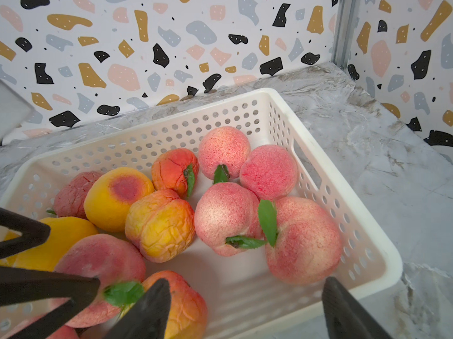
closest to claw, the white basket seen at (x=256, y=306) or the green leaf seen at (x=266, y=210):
The green leaf.
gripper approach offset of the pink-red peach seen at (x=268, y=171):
141 millimeters.
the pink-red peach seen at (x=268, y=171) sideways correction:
22 millimeters to the right.
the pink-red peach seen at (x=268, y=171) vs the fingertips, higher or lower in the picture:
Higher.
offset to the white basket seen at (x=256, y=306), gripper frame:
8 millimeters to the right, 119 millimeters down, 67 millimeters forward.
